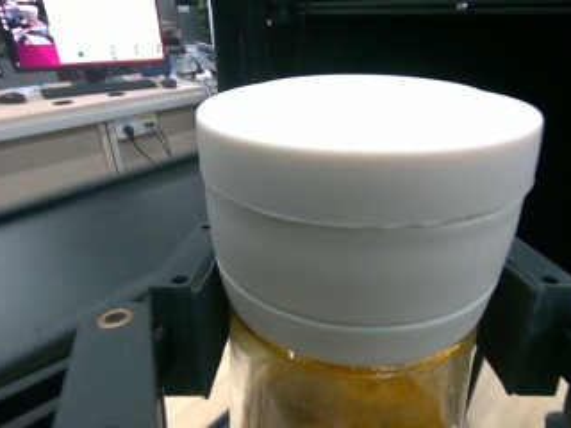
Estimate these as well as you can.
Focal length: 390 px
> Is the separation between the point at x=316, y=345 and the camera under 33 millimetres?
nope
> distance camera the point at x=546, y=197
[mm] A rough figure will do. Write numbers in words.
one thousand six millimetres
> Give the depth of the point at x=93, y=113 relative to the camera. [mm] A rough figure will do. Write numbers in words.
one thousand four hundred nineteen millimetres
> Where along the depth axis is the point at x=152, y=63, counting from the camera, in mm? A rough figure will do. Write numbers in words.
one thousand eight hundred seven millimetres
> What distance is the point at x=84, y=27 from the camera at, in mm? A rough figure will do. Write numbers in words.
one thousand six hundred fifty-two millimetres
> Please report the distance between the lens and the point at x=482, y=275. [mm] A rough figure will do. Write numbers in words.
sixty-three millimetres
